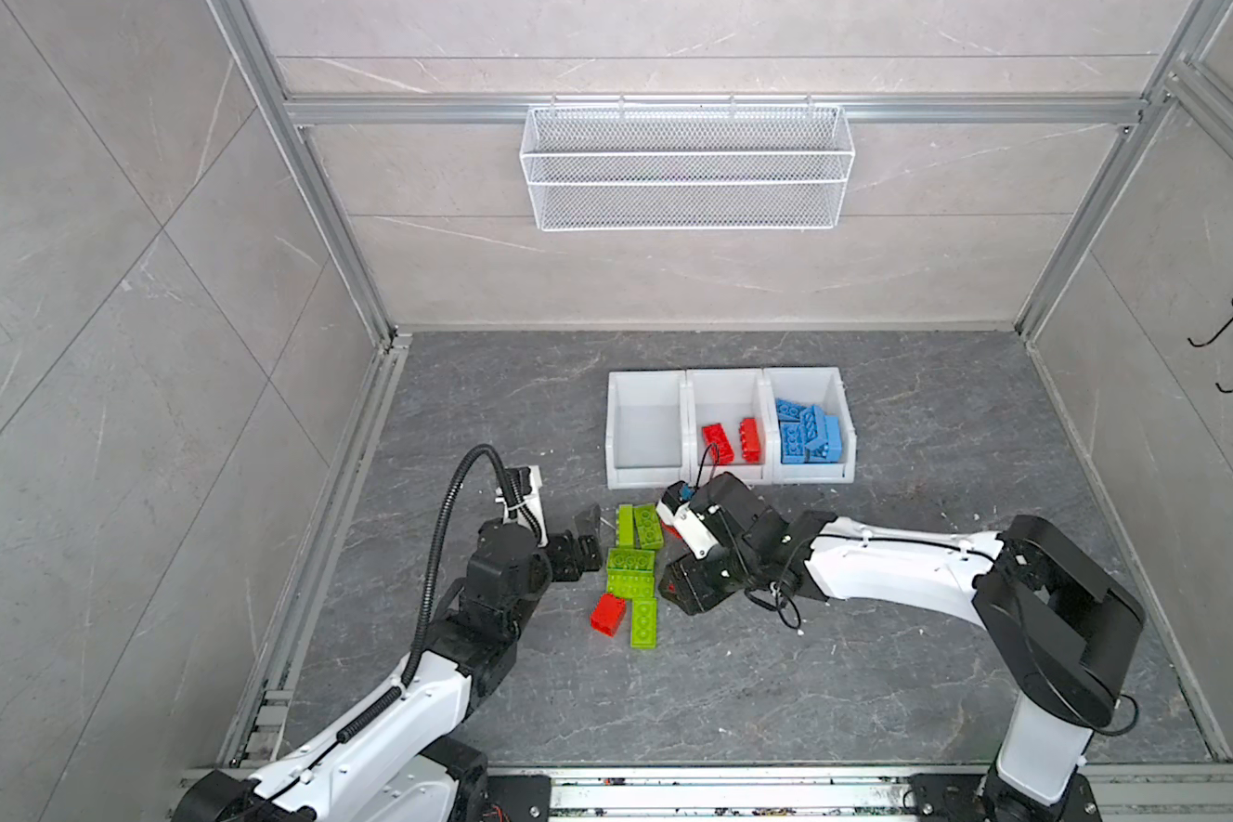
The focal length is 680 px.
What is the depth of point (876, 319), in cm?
126.7
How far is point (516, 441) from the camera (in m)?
1.077
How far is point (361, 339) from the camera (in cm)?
122.0
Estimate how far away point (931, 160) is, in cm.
102.2
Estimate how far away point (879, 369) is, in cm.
118.0
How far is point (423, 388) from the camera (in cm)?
115.0
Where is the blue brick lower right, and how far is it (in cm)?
(805, 433), 102.2 cm
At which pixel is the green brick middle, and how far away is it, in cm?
(617, 560), 92.7 cm
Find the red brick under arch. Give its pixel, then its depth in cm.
(750, 430), 105.4 cm
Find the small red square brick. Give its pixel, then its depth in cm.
(608, 609), 88.9 cm
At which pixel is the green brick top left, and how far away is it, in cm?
(625, 515), 95.6 cm
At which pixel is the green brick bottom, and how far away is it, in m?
(643, 614), 0.892 m
